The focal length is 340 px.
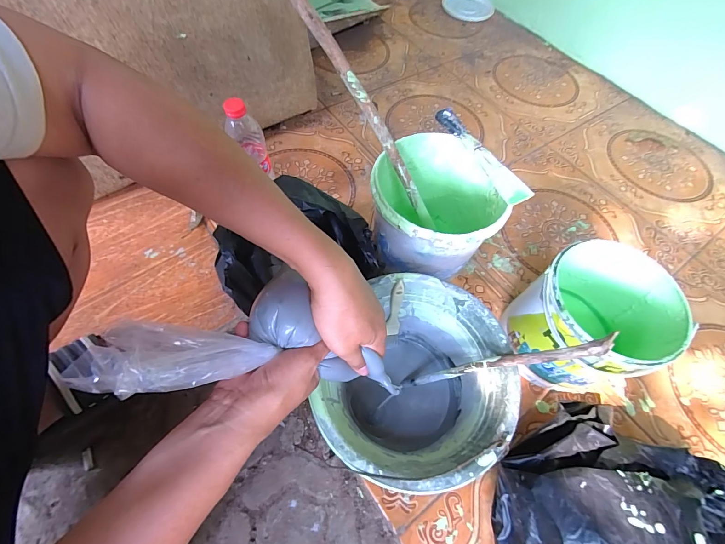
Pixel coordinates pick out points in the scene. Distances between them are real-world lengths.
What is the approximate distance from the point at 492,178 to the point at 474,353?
0.27m

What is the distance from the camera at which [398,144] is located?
0.55m

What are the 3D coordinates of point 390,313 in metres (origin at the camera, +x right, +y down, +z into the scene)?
(0.041, 0.062, 0.504)

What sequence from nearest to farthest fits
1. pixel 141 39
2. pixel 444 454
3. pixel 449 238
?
pixel 444 454 < pixel 449 238 < pixel 141 39

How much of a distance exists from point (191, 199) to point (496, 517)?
0.50m

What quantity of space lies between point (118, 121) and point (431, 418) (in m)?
0.51

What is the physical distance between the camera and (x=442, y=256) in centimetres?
51.7

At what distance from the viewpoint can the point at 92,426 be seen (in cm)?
52.0

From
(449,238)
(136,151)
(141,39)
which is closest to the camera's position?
(136,151)

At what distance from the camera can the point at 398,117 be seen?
2.911ft

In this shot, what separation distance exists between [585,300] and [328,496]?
1.723ft

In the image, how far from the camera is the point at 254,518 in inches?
19.03

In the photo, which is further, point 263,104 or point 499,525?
point 263,104

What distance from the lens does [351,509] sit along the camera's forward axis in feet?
1.61

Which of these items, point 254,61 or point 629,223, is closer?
point 254,61

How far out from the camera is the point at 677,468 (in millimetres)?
402

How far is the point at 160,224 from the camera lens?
0.68 metres

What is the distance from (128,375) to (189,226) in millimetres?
485

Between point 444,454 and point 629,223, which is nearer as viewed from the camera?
point 444,454

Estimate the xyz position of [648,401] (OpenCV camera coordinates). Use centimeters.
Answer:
(47.3, 21.3, 56.6)

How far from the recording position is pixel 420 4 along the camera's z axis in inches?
46.41

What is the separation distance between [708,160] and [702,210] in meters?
0.21

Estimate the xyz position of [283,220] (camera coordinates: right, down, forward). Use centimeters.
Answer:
(-6.3, -4.1, 27.7)
